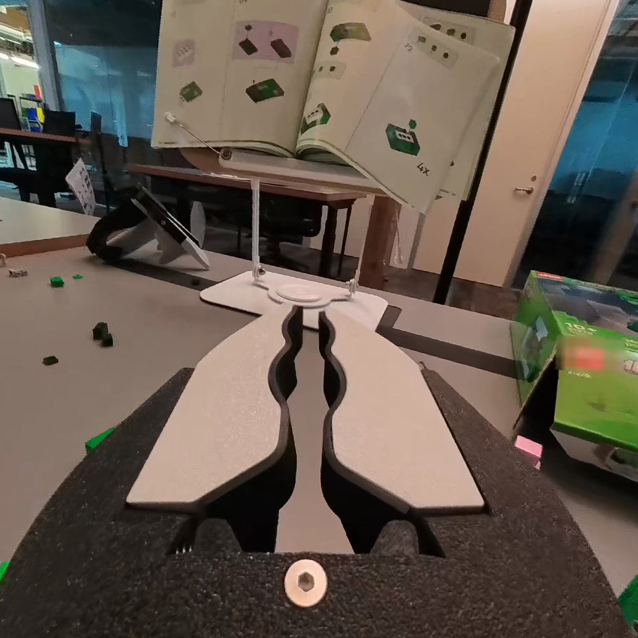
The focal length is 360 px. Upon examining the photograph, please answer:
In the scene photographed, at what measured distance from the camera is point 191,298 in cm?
44.6

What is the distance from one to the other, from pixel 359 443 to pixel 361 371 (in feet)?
0.079

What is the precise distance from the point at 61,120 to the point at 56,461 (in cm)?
412.8

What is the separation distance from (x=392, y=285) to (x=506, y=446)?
316.0 cm

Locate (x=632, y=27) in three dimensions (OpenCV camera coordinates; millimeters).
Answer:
(2306, -2121, 2801)

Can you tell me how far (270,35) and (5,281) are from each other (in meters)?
0.406

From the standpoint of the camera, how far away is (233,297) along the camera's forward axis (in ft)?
1.502

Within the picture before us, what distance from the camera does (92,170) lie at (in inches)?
141.05

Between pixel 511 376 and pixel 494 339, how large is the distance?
0.324 feet

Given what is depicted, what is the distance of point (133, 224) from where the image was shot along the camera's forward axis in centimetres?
52.7

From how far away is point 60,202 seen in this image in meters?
4.131

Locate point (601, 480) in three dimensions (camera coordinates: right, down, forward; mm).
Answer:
(189, 109, 238)

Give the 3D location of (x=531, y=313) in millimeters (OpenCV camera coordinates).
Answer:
(230, -3, 393)

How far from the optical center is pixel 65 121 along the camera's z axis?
3.203 metres

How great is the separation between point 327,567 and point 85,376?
283 mm

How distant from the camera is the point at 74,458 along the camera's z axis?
19.6 centimetres

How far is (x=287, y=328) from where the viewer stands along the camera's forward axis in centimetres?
11.1

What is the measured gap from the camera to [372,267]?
256.6 cm
